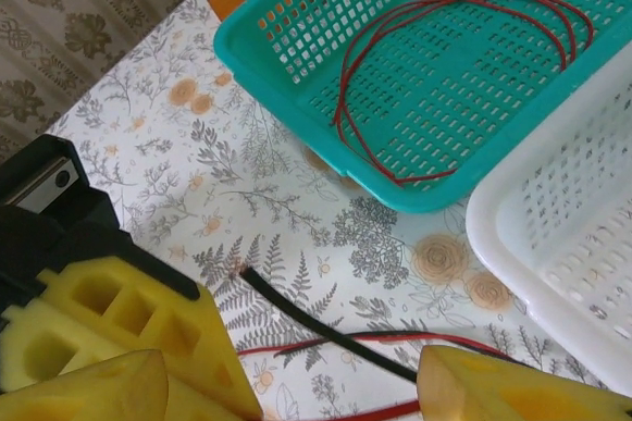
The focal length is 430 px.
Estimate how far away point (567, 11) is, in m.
0.372
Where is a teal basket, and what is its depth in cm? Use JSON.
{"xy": [447, 95], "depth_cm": 38.1}
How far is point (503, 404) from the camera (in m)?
0.067
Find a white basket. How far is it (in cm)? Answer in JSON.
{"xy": [550, 212], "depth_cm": 27.3}
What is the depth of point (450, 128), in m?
0.367
